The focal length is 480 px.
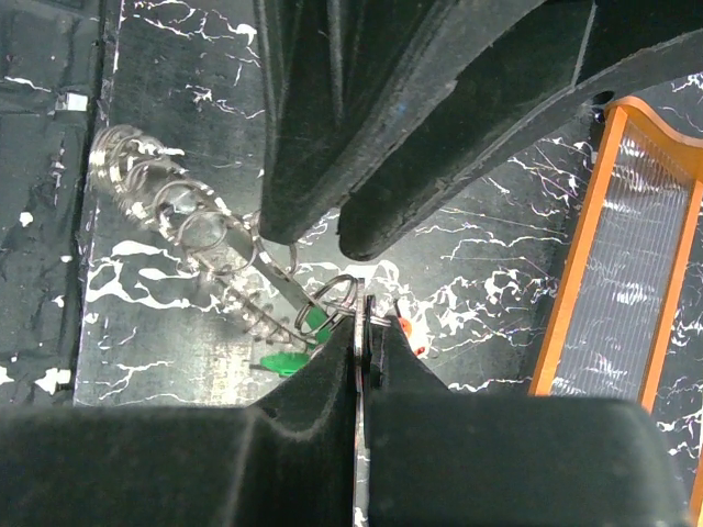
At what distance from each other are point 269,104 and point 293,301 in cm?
24.8

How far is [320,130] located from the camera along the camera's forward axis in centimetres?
10.7

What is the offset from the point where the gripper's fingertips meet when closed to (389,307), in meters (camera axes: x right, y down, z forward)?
(0.025, 0.017, 0.237)

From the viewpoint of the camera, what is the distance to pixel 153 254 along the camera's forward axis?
31.6 cm

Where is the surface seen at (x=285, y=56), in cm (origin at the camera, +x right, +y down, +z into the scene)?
(-1.5, -4.8, 11.2)

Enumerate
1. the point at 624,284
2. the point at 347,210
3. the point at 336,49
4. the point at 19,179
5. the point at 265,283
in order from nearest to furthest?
the point at 336,49 < the point at 347,210 < the point at 19,179 < the point at 265,283 < the point at 624,284

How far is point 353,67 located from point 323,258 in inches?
10.50

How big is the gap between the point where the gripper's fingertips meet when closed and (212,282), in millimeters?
207

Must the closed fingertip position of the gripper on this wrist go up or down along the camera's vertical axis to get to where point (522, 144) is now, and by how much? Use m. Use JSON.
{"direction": "up", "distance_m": 0.050}

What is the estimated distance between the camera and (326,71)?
10.5 cm

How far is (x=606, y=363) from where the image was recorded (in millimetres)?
496

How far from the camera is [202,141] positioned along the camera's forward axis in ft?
1.075

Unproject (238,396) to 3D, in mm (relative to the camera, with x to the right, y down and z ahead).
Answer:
(-77, 93, 337)

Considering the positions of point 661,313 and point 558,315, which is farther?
point 661,313

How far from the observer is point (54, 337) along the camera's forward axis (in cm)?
29.6

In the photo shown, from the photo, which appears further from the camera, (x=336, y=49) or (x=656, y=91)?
(x=656, y=91)

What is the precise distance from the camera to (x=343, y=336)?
11.9cm

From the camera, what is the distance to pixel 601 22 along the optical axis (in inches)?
4.03

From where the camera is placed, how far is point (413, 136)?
0.131 m

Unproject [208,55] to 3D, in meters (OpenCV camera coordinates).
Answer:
(-0.095, -0.139, 0.329)

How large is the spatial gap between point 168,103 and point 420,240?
0.688 ft

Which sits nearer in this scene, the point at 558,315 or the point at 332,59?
the point at 332,59

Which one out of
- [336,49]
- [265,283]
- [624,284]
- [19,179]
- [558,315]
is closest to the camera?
[336,49]

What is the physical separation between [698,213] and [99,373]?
63.3 cm

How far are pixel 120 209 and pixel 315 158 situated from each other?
241 mm

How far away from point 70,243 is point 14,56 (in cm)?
10.9

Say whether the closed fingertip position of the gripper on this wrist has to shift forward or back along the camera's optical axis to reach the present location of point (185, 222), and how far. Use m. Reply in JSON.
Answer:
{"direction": "forward", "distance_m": 0.174}
